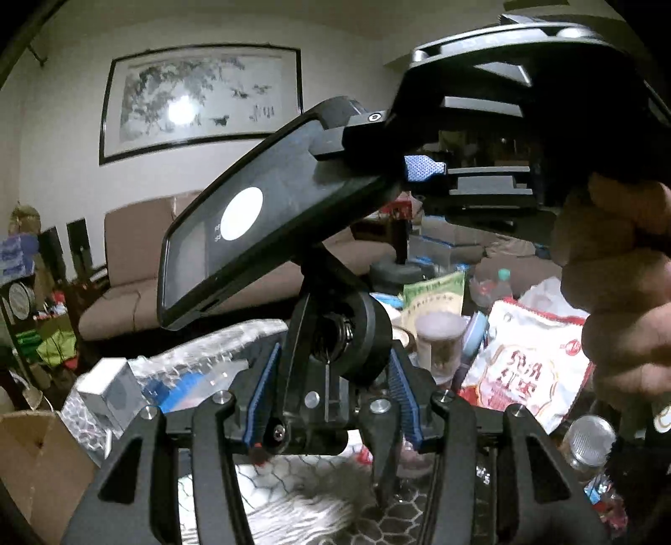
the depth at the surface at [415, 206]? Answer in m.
The surface at [415, 206] sits about 2.378 m away.
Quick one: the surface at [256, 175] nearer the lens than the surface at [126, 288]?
yep
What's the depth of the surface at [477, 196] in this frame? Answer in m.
That's 0.115 m.
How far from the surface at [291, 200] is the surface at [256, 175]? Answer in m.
Around 0.043 m, point to point.
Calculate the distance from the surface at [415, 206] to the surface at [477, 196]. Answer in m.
They're about 2.474 m apart.
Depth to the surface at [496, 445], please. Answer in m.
The camera is 0.064 m from the surface at [496, 445].
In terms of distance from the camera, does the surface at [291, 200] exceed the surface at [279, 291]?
nope
